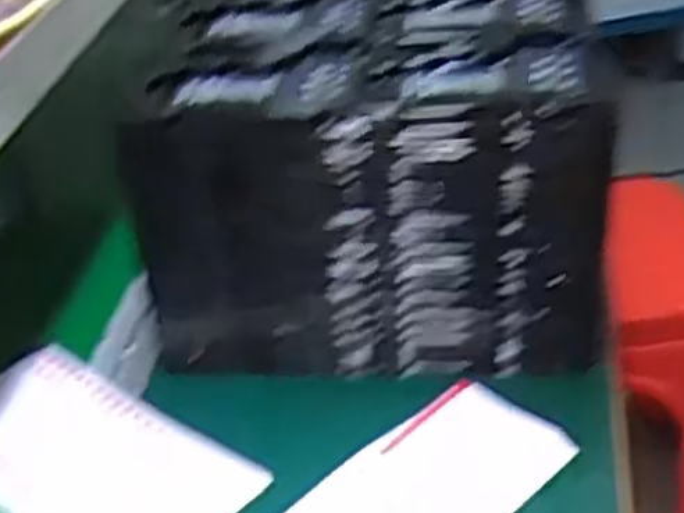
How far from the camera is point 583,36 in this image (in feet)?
2.01

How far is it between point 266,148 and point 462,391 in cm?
18.6

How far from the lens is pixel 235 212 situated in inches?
22.85

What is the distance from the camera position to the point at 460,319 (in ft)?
2.00

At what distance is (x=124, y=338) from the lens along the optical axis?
0.67 m

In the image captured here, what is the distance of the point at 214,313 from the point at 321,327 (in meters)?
0.07

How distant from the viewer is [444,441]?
1.884ft

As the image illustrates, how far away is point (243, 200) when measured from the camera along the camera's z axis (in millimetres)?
572

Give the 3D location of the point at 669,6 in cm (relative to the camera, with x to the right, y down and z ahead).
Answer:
(73.8, -56.0, 230.2)

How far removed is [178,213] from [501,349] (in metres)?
0.21

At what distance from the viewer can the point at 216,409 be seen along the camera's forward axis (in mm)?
616

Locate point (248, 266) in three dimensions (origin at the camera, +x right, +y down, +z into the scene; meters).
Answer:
(-0.056, 0.006, 0.613)

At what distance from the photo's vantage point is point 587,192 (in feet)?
1.84

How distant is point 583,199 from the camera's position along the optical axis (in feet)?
1.85

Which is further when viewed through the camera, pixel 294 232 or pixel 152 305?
pixel 152 305

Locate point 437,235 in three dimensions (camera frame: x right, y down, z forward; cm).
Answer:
(5.5, -1.1, 58.2)

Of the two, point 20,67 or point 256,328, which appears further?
point 20,67

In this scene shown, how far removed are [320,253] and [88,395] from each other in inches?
7.16

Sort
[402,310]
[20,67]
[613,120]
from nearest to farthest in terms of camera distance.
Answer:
[613,120], [402,310], [20,67]

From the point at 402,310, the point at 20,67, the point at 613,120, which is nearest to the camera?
the point at 613,120

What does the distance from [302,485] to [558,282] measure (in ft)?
0.62

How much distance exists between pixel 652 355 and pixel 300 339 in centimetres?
61.2
